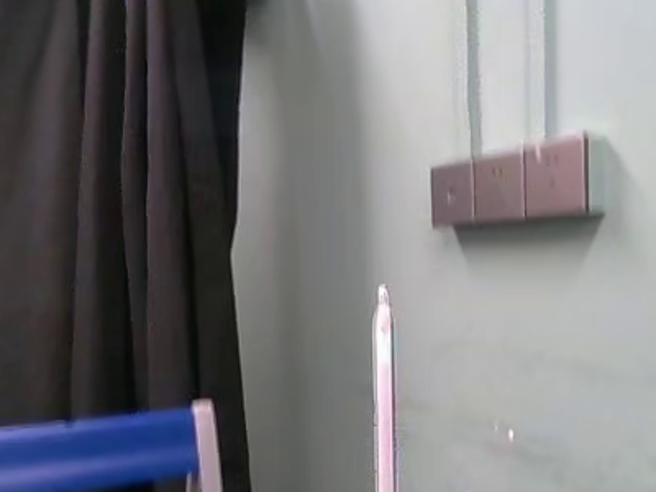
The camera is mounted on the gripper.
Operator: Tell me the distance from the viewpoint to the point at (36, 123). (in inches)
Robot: 49.4 inches
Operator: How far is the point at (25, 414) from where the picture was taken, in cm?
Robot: 119.8 centimeters
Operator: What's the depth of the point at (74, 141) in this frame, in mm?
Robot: 1240 millimeters
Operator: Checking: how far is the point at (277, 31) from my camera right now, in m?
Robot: 1.406 meters
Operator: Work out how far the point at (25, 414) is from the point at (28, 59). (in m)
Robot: 0.674 meters
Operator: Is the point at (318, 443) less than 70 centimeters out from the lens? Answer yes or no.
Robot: no
